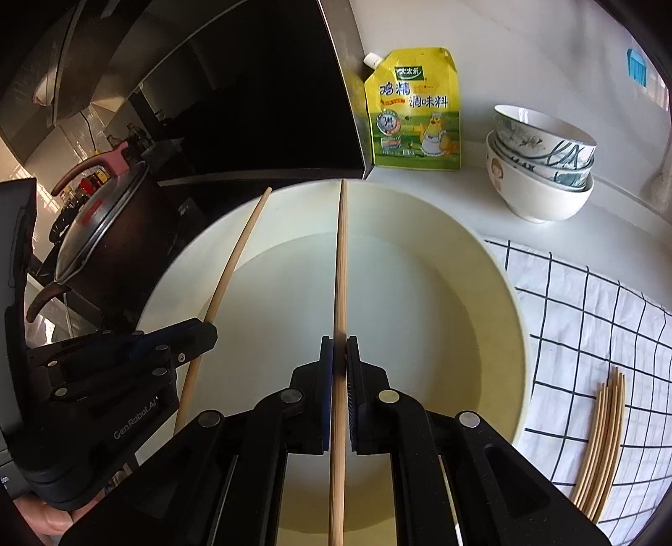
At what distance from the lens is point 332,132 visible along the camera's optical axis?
0.960 ft

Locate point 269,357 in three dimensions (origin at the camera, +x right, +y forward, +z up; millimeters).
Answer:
(-54, 195, -56)

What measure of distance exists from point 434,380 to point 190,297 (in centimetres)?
23.0

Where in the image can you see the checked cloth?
(588, 315)

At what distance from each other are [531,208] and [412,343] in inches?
7.51

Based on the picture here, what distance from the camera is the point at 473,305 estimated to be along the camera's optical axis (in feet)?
0.542

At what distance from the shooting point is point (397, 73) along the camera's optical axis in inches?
9.40

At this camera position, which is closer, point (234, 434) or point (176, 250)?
point (234, 434)

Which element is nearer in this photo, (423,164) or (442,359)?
(442,359)

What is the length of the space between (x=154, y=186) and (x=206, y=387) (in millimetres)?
231

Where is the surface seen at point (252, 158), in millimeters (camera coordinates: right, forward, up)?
(-146, 387, 220)

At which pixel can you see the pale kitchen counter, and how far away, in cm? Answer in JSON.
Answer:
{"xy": [470, 198], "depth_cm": 27.3}

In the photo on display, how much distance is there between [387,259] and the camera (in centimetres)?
21.7

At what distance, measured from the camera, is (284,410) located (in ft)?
0.221

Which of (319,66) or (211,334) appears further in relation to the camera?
(319,66)

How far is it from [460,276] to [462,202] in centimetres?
14.9

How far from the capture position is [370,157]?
33.4 cm

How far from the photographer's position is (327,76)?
220 millimetres

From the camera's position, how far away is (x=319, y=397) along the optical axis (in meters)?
0.075
